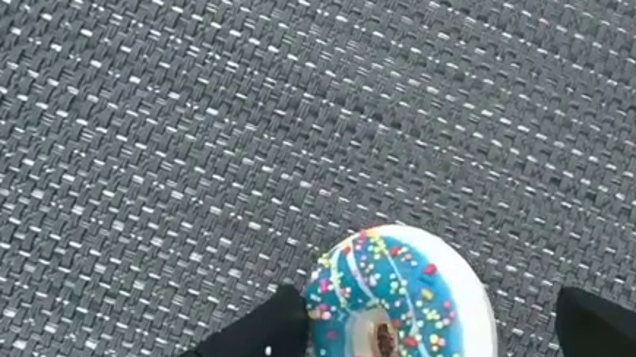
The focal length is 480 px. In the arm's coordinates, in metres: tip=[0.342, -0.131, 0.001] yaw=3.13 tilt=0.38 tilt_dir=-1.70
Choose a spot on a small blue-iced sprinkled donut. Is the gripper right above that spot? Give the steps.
Small blue-iced sprinkled donut: pixel (395, 346)
Spot straight below the gripper: (433, 305)
Error right in the picture ≈ -0.009 m
Error up in the picture ≈ -0.006 m
Picture right, in the arm's axes = (cos(yaw), sin(yaw)) = (cos(3.13), sin(3.13)) = (-1.000, 0.012)
Picture up, in the arm's axes = (-sin(yaw), cos(yaw)) = (-0.012, -1.000)
Move = error right × picture right + error up × picture up = -0.009 × (-1.000, 0.012) + (-0.006) × (-0.012, -1.000) = (0.009, 0.006) m
Goal = tip + move = (0.342, -0.131) + (0.009, 0.006) = (0.351, -0.125) m
Length of the move = √(0.009² + 0.006²) = 0.011 m
Lined up (within 0.02 m)? 0.011 < 0.02, so yes
